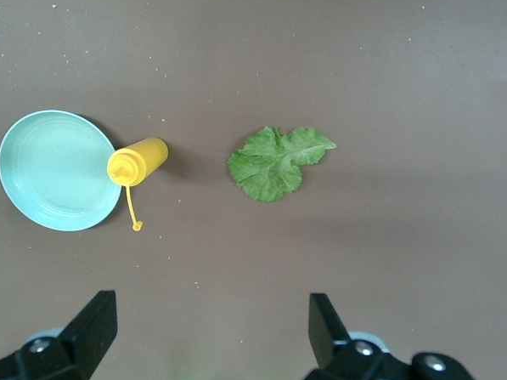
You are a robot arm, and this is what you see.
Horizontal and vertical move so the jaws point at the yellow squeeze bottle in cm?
left by 11.3 centimetres, then up by 5.3 centimetres
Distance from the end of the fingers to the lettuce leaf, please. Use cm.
38.2 centimetres
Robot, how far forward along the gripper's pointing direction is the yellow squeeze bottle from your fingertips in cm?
23.1 centimetres
